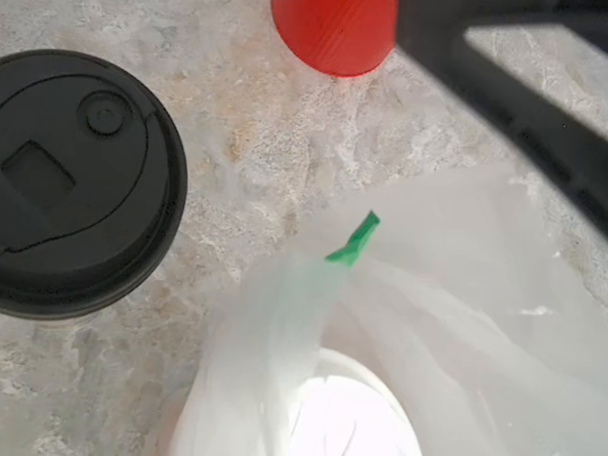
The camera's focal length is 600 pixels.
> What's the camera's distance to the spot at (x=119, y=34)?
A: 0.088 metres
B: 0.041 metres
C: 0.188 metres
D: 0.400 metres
D: 0.400 metres
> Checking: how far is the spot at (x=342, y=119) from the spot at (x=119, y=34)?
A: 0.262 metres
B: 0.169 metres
B: 0.169 metres
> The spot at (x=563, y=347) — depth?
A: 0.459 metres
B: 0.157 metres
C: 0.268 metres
A: 0.459 metres
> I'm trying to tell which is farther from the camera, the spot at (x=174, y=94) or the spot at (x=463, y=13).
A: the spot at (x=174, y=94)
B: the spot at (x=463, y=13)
A: the spot at (x=174, y=94)
